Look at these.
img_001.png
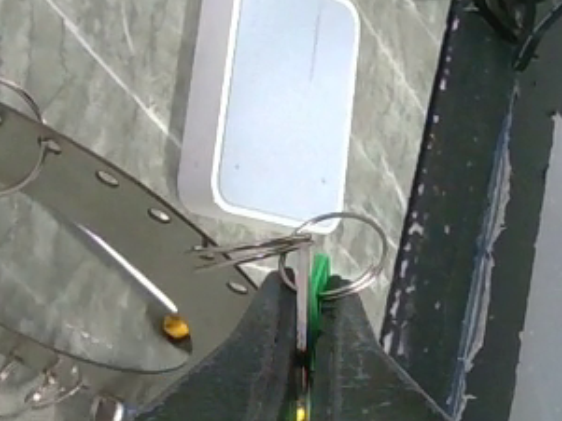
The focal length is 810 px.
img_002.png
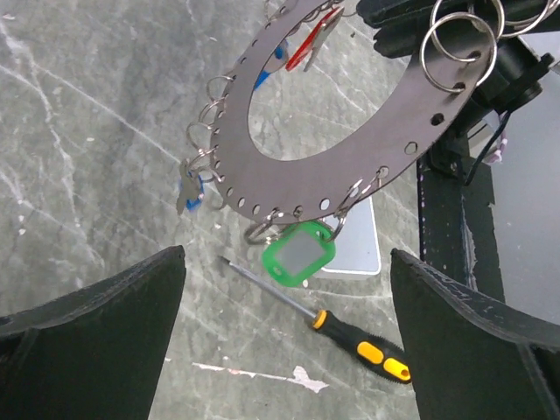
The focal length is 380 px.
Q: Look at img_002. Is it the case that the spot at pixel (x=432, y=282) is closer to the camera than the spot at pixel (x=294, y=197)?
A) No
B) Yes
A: B
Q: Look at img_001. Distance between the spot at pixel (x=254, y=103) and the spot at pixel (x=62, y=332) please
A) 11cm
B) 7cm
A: A
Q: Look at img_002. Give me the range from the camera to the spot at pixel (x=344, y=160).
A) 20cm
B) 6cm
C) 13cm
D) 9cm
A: C
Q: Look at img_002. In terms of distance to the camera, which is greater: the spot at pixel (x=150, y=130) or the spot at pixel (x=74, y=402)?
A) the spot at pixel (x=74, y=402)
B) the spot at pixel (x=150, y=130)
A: B
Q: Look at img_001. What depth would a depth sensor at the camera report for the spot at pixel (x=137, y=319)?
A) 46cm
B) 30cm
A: B
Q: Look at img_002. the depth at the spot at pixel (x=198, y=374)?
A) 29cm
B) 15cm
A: A
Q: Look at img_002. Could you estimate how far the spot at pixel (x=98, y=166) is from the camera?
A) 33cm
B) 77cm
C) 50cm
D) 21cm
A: A
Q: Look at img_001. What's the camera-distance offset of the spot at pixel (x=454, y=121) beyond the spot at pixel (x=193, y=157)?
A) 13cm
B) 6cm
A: A
